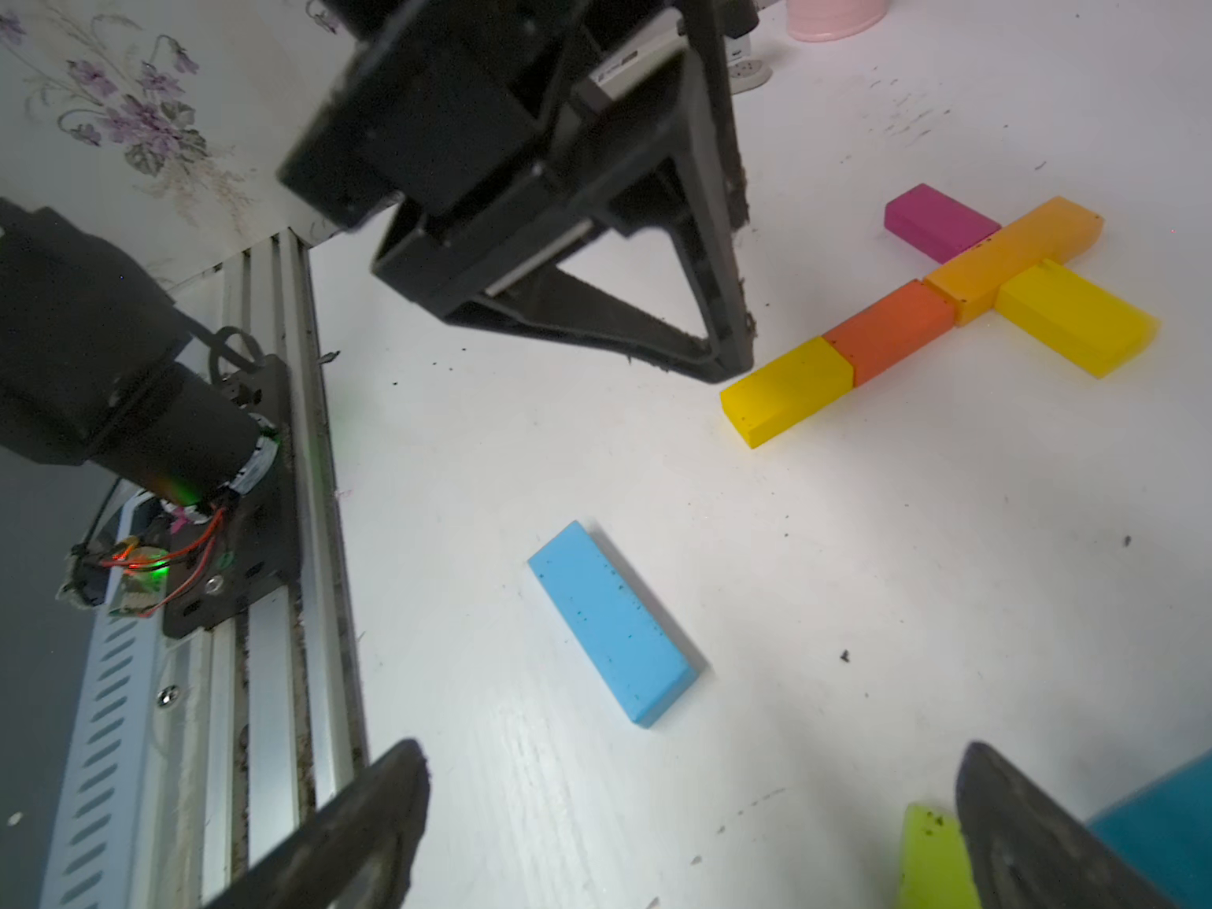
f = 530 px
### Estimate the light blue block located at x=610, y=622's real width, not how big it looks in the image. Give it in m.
0.028

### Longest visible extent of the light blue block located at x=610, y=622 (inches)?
3.4

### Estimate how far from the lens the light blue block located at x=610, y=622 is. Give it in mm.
216

